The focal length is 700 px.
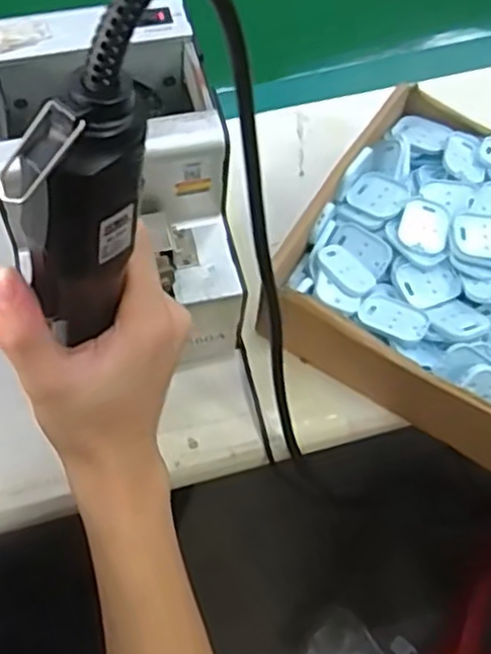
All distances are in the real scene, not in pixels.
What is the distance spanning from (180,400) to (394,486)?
0.799 metres

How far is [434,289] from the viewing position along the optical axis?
44.2 centimetres

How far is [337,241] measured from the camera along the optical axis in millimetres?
456

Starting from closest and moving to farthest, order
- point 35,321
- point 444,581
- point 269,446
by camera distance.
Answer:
point 35,321
point 269,446
point 444,581

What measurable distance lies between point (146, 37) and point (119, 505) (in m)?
0.255

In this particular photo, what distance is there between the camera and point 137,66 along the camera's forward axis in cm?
39.7

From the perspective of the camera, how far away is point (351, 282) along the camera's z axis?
1.430 ft

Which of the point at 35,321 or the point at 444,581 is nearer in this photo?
the point at 35,321

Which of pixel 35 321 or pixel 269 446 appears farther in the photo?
pixel 269 446

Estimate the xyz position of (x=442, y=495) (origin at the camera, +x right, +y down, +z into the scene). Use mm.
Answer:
(297, 251, 1123)

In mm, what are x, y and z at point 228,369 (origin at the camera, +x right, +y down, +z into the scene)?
(-12, 25, 451)

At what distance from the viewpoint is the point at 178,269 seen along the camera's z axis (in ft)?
1.292

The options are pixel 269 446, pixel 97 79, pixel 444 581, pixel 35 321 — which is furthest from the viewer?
pixel 444 581

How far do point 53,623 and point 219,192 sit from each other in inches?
12.23

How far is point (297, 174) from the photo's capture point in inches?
20.74

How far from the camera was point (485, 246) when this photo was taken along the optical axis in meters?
0.439

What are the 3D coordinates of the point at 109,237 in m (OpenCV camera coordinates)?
(-0.050, -0.034, 0.250)

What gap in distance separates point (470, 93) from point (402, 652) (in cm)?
77.8

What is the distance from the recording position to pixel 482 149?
47.1 centimetres

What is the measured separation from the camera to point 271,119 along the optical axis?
54.7 cm

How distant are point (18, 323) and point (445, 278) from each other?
0.907 feet

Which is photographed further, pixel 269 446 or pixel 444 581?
pixel 444 581

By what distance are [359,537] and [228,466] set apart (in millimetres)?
755
